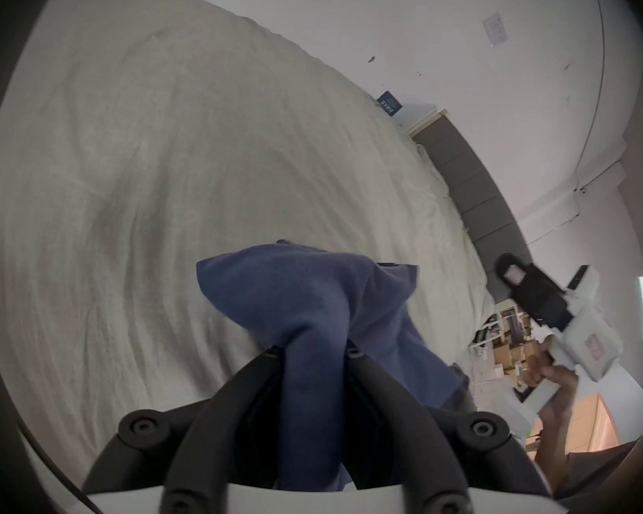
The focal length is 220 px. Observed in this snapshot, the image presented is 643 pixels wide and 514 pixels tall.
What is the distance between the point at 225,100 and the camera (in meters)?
0.19

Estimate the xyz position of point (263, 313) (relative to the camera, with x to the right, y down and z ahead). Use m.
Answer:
(-0.028, 0.028, 0.104)

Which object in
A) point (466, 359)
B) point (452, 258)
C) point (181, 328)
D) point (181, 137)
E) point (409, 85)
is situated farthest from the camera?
point (466, 359)

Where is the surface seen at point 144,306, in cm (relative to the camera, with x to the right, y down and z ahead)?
(-9.6, 2.9, 9.5)

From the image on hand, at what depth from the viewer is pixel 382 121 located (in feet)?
2.57

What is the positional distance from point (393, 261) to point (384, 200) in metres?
0.12

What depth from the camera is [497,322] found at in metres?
2.23

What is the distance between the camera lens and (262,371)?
0.08 meters

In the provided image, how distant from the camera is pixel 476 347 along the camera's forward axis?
2.45 m

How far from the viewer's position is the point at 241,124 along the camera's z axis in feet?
0.64

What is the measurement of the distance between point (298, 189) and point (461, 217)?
1.08m

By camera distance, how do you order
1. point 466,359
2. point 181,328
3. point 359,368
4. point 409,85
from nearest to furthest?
point 359,368 < point 181,328 < point 409,85 < point 466,359

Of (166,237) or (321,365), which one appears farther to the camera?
(166,237)

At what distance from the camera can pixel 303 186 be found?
23.0 cm

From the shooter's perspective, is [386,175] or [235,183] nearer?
[235,183]

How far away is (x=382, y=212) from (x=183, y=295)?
1.038 feet

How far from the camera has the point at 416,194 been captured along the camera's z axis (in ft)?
1.94

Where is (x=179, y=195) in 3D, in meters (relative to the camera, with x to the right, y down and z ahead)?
(-0.098, -0.041, 0.129)

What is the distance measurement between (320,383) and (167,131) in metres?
0.20

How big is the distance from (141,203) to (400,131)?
1212 millimetres

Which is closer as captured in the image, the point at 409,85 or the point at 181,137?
the point at 181,137

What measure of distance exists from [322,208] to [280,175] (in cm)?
6.0

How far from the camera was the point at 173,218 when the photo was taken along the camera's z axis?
0.12 m
